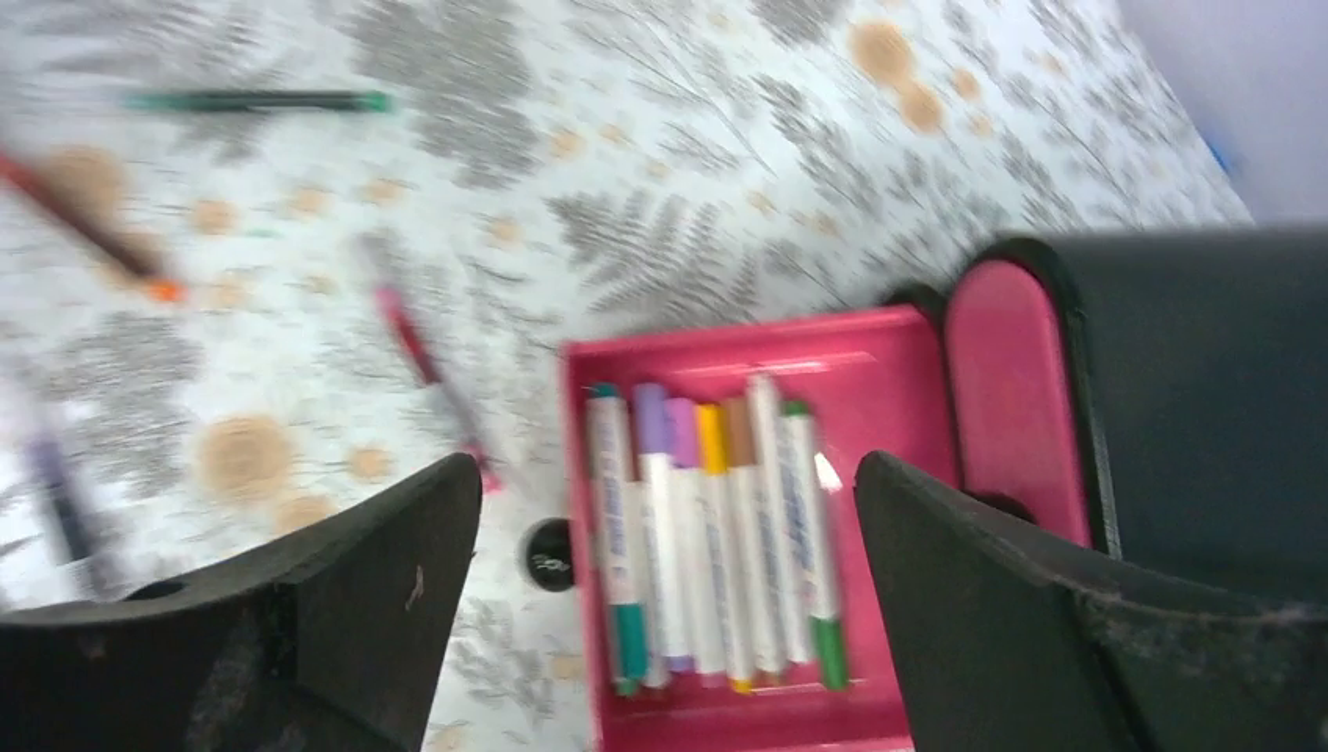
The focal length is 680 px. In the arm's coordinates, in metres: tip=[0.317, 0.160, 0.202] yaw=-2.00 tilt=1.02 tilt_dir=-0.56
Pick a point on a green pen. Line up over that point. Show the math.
Green pen: at (205, 101)
Going straight down, the gripper lands at: (604, 471)
Gap right in the picture ~ -0.187 m
Gap up in the picture ~ 0.175 m
Picture right, in the arm's axes = (cos(yaw), sin(yaw)) = (cos(-2.00), sin(-2.00)) = (-0.416, -0.909)
Picture up, in the arm's axes = (-sin(yaw), cos(yaw)) = (0.909, -0.416)
Move = gap right * picture right + gap up * picture up = -0.187 * (-0.416, -0.909) + 0.175 * (0.909, -0.416) = (0.237, 0.097) m
New position = tip + move = (0.317, 0.160) + (0.237, 0.097) = (0.554, 0.257) m
Distance to move = sqrt(0.237**2 + 0.097**2) = 0.256 m
Lined up before the move (within 0.02 m)? 0.256 >= 0.02, so no
